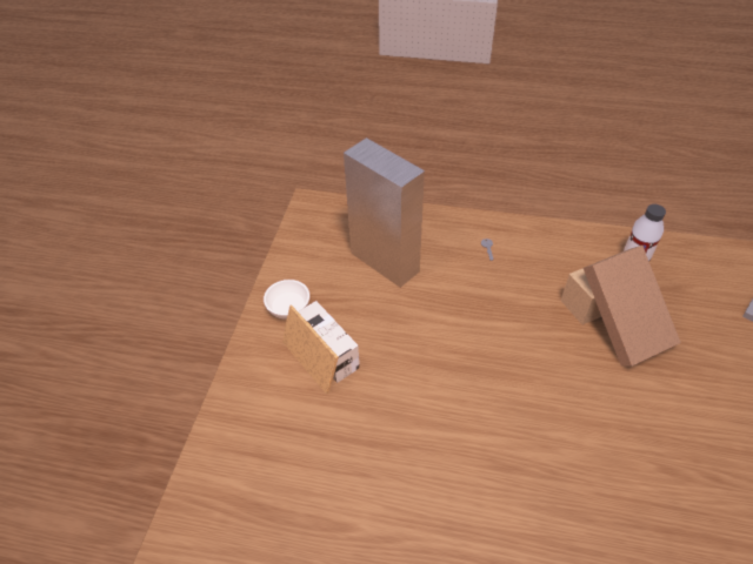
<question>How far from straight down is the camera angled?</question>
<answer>41°.</answer>
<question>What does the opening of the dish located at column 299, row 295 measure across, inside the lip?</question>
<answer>71 mm.</answer>
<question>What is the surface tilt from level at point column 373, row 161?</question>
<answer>1°.</answer>
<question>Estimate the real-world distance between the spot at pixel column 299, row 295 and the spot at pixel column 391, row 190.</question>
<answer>265 mm.</answer>
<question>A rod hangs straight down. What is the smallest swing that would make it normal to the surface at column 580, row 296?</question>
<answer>89°.</answer>
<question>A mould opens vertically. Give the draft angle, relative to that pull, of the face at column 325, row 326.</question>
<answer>90°.</answer>
